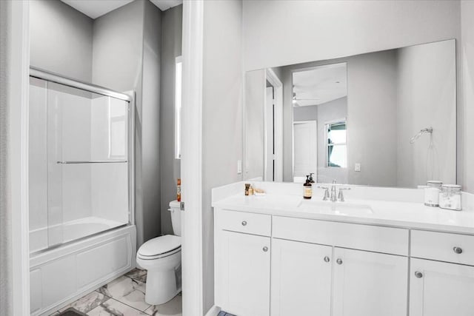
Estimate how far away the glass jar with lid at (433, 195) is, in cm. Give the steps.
Edges: (434, 180), (430, 206)
Actual size ≈ 17.2 cm
Apparent size = √((434 − 430)² + (206 − 180)²) = 26 px
Focal length ≈ 230 px
Depth = focal length × actual size / apparent size = 230 × 17.2 / 26 = 152.2 cm
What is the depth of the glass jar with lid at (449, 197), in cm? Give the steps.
Edges: (450, 184), (450, 209)
Actual size ≈ 15.5 cm
Apparent size = 209 − 184 = 25 px
Depth = focal length × actual size / apparent size = 230 × 15.5 / 25 = 142.6 cm
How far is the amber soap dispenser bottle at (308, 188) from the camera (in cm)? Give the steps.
Edges: (307, 175), (307, 199)
Actual size ≈ 19.3 cm
Apparent size = 199 − 175 = 24 px
Depth = focal length × actual size / apparent size = 230 × 19.3 / 24 = 185.0 cm
